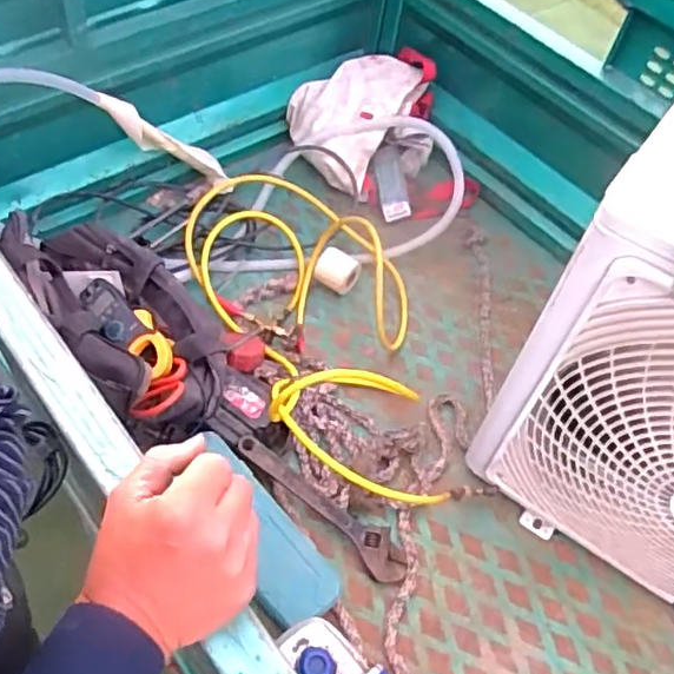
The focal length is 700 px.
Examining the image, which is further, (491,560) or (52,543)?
(52,543)

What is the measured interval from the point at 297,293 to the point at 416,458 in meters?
0.384

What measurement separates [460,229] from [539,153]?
0.247 m

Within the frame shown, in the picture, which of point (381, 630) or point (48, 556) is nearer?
point (381, 630)

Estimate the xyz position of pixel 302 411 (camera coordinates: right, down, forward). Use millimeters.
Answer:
(-57, 119, 1073)

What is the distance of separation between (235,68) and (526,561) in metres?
1.006

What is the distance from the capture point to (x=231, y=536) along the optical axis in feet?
1.362

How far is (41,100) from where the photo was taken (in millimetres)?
1108

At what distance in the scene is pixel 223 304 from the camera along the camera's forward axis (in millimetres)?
1218

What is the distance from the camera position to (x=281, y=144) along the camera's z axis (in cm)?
154.9

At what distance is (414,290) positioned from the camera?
1.286 m

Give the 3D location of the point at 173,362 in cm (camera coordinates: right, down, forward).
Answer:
(-22.2, 3.8, 93.2)

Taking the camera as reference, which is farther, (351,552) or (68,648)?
(351,552)

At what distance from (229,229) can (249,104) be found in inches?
11.90

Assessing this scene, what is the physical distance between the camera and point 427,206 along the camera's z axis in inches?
57.58

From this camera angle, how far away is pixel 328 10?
144.1 centimetres

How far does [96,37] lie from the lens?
3.717ft

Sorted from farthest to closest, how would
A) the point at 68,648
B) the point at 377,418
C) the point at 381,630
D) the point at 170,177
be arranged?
the point at 170,177 → the point at 377,418 → the point at 381,630 → the point at 68,648

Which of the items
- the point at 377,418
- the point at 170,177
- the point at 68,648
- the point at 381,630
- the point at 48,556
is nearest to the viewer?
the point at 68,648

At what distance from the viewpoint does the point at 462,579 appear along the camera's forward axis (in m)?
0.976

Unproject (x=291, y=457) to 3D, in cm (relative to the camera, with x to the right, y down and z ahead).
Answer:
(-7.1, 18.6, 104.5)

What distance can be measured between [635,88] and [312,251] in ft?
1.898

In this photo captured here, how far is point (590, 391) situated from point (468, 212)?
0.753 m
